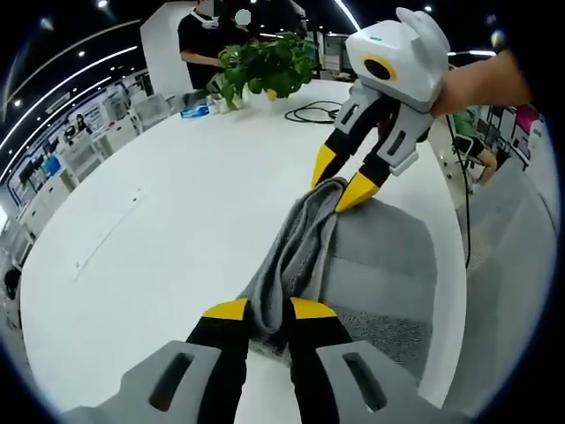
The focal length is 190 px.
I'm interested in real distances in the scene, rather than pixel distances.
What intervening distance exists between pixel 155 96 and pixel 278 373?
2.91 meters

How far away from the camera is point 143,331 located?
0.14 meters

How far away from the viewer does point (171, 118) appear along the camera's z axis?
770mm

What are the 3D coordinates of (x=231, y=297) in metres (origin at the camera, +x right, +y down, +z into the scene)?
(-0.048, 0.087, 0.179)

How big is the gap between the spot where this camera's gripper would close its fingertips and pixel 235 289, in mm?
79

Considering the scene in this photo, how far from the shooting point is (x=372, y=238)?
0.558 ft

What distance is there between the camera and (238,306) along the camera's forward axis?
0.10m

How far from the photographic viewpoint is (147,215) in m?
0.28

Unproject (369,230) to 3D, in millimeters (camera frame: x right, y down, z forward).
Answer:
(92, 17, 172)

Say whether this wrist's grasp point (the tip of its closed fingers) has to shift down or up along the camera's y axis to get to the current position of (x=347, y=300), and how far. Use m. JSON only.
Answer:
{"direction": "down", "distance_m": 0.025}

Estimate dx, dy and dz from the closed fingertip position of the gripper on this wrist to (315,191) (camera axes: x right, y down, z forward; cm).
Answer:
(4.0, -7.4, 5.9)

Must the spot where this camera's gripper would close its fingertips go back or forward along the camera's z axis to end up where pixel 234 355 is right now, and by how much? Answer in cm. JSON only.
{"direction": "back", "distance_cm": 6.8}

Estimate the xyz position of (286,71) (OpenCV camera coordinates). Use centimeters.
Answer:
(2.7, -43.4, 45.0)

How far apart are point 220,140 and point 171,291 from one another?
1.292ft

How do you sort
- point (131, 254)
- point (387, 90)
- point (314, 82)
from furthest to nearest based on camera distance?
1. point (314, 82)
2. point (131, 254)
3. point (387, 90)

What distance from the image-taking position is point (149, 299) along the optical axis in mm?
173

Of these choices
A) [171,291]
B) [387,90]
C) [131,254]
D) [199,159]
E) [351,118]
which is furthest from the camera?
[199,159]

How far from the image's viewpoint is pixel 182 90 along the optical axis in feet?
7.10

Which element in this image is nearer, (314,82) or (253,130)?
(253,130)

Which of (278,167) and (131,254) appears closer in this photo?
(131,254)

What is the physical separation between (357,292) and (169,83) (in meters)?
3.50

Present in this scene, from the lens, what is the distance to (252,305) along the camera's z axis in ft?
0.35

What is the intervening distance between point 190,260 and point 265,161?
22.9 centimetres

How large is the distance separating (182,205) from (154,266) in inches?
4.57

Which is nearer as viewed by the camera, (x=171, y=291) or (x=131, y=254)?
(x=171, y=291)

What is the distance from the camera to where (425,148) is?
1.252 ft

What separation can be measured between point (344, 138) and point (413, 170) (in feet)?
0.87
